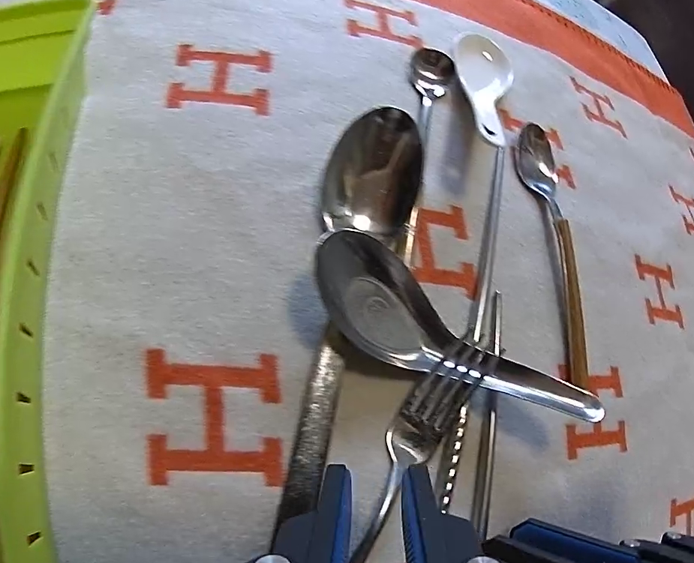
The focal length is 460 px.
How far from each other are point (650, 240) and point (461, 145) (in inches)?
5.98

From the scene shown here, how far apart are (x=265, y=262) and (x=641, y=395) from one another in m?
0.21

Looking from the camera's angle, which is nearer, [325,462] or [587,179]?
[325,462]

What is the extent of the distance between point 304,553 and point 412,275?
0.387 ft

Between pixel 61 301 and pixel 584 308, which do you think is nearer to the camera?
pixel 61 301

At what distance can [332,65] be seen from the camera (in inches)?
8.57

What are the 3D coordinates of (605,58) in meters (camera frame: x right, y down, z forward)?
(0.229, -0.218, 0.342)

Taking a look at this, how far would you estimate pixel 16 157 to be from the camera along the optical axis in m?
0.15

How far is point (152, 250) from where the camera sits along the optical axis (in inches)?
6.21

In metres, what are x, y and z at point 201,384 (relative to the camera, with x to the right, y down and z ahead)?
(-0.049, 0.033, 0.147)

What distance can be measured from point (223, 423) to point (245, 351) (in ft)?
0.09

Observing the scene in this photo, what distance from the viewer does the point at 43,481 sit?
0.11 metres

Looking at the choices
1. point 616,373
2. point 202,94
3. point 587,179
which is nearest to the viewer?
point 202,94

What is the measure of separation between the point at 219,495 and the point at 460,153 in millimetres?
188

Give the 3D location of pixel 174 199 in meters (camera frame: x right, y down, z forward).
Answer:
(-0.066, -0.033, 0.167)

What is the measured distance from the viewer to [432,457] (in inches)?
6.42

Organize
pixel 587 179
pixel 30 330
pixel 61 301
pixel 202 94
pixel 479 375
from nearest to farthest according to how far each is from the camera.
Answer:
pixel 30 330 → pixel 61 301 → pixel 479 375 → pixel 202 94 → pixel 587 179

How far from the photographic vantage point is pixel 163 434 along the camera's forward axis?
0.449ft

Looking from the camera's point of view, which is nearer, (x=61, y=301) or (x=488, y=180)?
(x=61, y=301)

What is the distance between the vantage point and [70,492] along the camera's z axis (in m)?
0.12

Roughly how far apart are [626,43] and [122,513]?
0.59 metres

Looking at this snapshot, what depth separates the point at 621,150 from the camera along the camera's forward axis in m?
0.29

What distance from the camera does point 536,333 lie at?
199 mm
